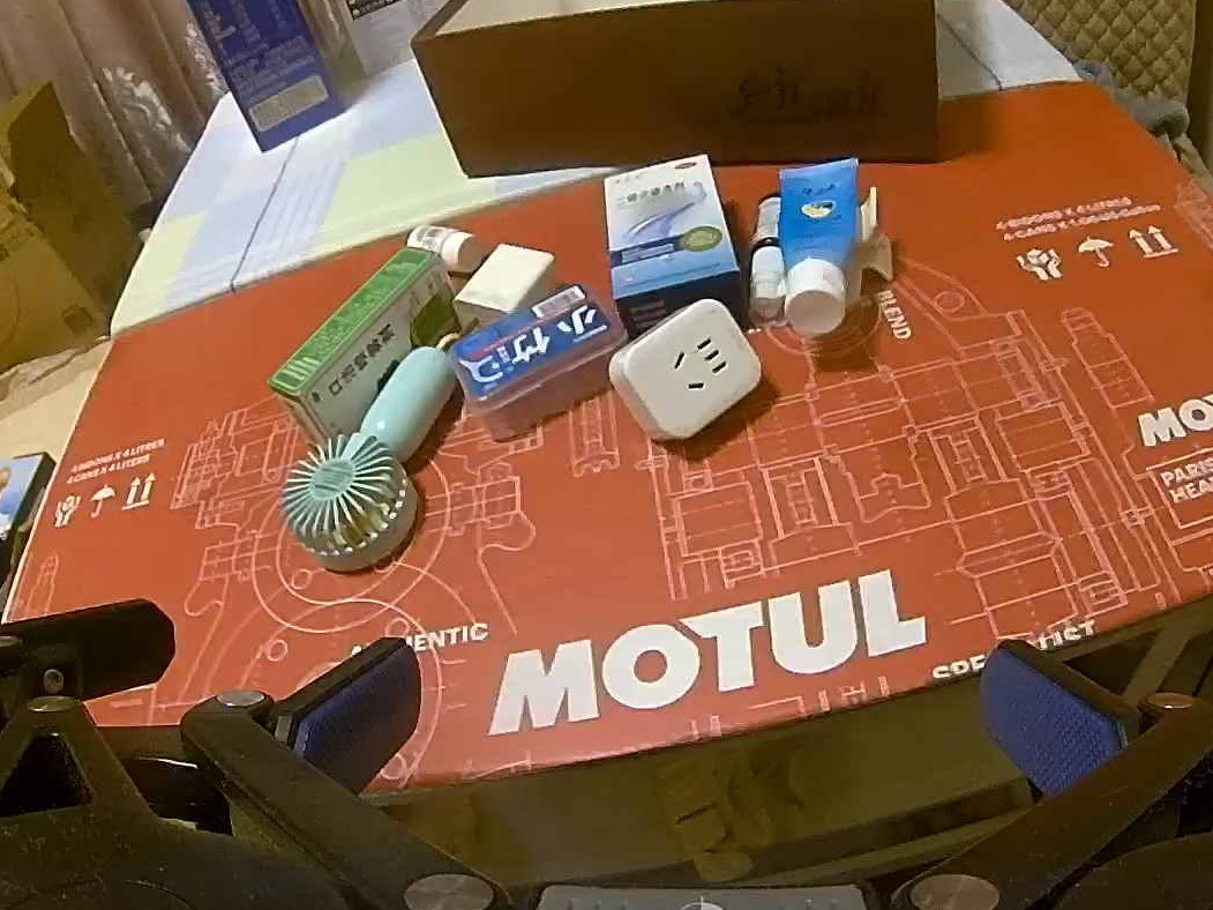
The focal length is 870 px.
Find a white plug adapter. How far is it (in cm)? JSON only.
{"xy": [693, 364], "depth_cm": 39.0}
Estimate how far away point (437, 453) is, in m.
0.436
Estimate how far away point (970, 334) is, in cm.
42.2
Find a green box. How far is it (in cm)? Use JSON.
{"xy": [398, 312], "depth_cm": 44.7}
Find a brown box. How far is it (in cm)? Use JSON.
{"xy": [738, 30], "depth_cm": 47.2}
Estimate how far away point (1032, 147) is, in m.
0.518
